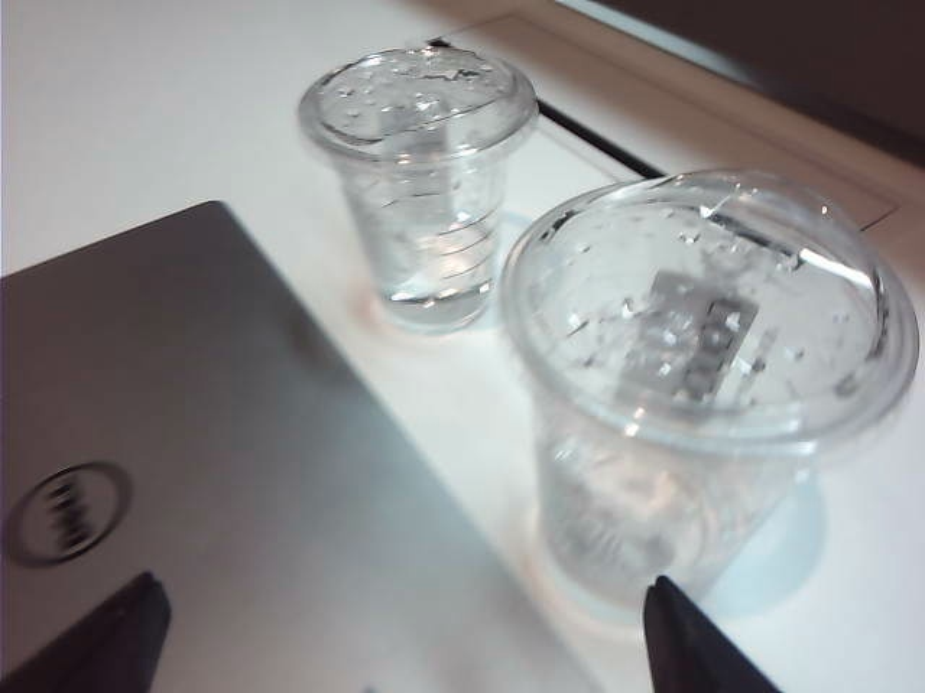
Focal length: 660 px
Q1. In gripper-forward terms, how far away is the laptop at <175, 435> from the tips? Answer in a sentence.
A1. Projected onto the approach axis, the distance from the fingertips to the laptop at <175, 435> comes to 6 in.

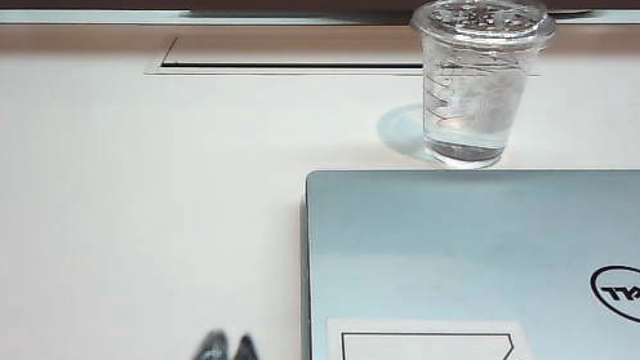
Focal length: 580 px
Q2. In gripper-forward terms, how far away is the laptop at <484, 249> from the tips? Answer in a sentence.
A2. Projected onto the approach axis, the distance from the fingertips to the laptop at <484, 249> comes to 7 in.

